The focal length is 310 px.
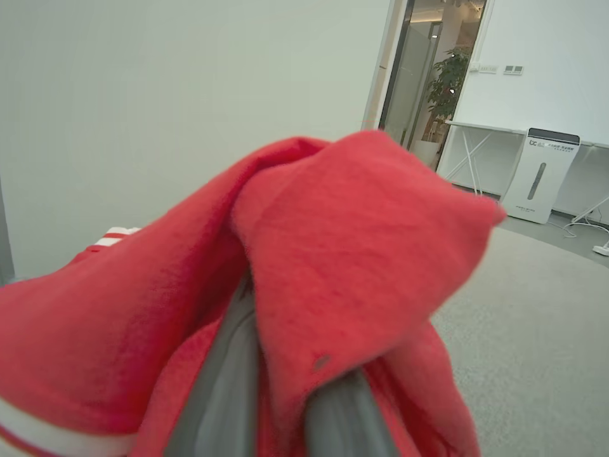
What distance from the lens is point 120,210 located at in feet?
1.760

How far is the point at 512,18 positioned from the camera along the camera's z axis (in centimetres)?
254.6

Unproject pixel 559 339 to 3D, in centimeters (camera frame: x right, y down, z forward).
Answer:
(27.6, 12.1, 36.2)

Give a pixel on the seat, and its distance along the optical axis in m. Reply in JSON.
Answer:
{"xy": [548, 330], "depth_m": 0.376}

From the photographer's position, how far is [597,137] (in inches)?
93.81

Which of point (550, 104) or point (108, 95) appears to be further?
point (550, 104)

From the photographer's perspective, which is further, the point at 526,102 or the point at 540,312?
the point at 526,102

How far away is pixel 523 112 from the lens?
2.660 meters

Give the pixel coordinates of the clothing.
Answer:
(344, 254)

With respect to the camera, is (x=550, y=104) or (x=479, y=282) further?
(x=550, y=104)

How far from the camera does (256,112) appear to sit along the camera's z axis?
688 mm

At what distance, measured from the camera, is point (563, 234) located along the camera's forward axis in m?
2.361

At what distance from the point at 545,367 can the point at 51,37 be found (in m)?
0.700

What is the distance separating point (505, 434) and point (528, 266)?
0.435 meters

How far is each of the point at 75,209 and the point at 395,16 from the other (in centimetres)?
96.9

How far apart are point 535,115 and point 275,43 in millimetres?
2744

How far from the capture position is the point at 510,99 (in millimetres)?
2706

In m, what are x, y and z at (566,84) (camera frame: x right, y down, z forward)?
(1.931, -1.065, 2.448)

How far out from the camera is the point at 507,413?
0.244m
